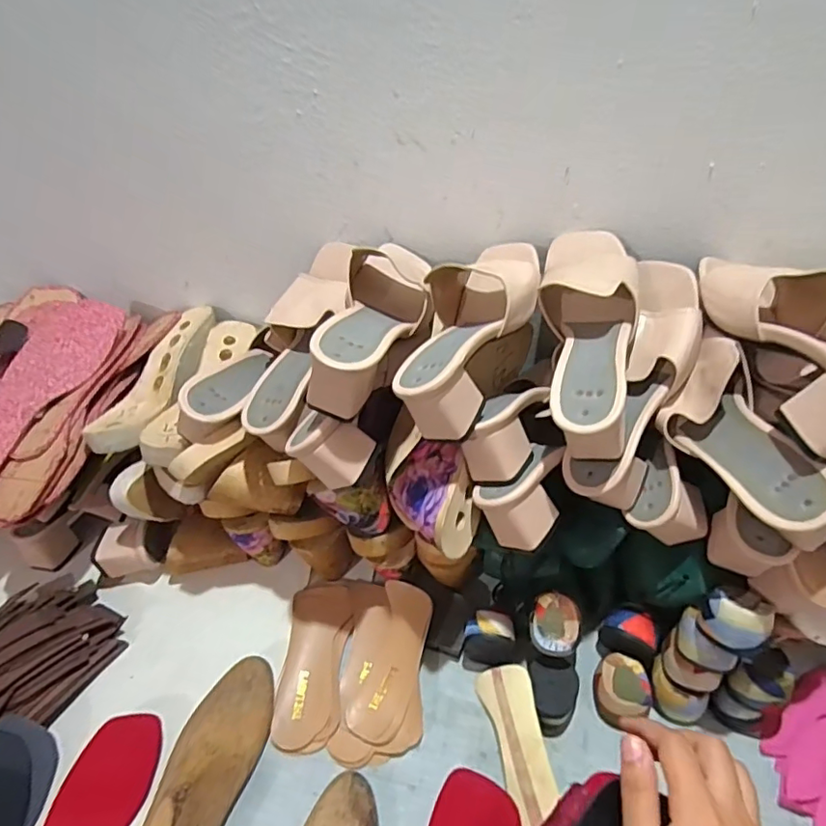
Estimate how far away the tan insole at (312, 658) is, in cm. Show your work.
Edge pixels: (328, 582), (299, 754)
Actual size ≈ 18.6 cm
Apparent size = √((328 − 299)² + (754 − 582)²) = 174 px
Focal length ≈ 550 px
Distance = focal length × actual size ÷ apparent size = 550 × 18.6 ÷ 174 = 58.8 cm
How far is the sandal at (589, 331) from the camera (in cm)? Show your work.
Edge pixels: (589, 231), (589, 460)
Actual size ≈ 20.4 cm
Apparent size = 460 − 231 = 229 px
Distance = focal length × actual size ÷ apparent size = 550 × 20.4 ÷ 229 = 49.0 cm
